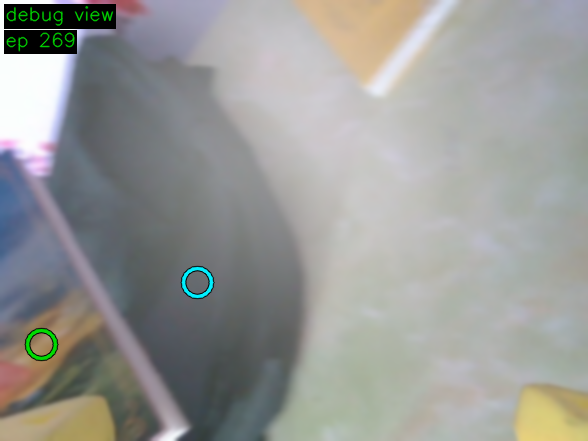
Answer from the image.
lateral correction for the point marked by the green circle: Left
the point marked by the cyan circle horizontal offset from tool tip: Left: 3 inches
